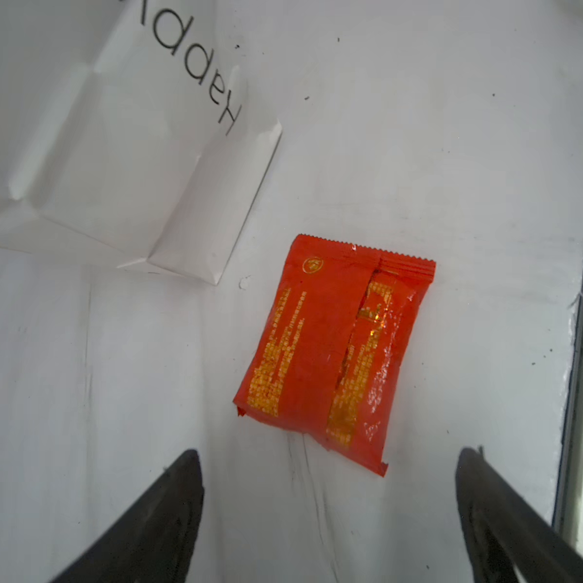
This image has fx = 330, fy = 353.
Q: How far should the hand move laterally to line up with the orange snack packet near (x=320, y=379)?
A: left by 0.3 cm
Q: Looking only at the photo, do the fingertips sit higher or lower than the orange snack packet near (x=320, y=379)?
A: lower
